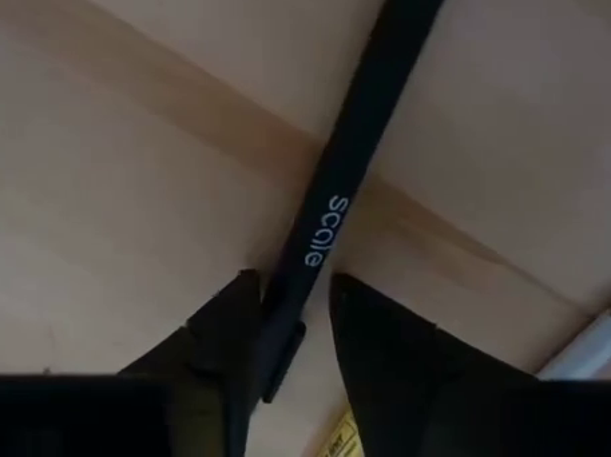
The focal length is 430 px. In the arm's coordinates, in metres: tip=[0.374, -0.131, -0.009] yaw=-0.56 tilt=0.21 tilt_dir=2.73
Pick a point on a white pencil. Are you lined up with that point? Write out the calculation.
White pencil: pixel (607, 336)
Spot straight below the gripper: (304, 295)
Offset right in the picture ≈ 0.072 m
Offset up in the picture ≈ -0.006 m
Picture right, in the arm's axes = (cos(yaw), sin(yaw)) = (cos(-0.56), sin(-0.56)) = (0.847, -0.531)
Picture up, in the arm's axes = (-sin(yaw), cos(yaw)) = (0.531, 0.847)
Move = offset right · picture right + offset up · picture up = 0.072 · (0.847, -0.531) + (-0.006) · (0.531, 0.847) = (0.058, -0.043) m
Target = tip + move = (0.374, -0.131) + (0.058, -0.043) = (0.432, -0.174) m
Distance to move = √(0.058² + (-0.043)²) = 0.072 m
Lined up (within 0.02 m)? 0.072 ≥ 0.02, so no
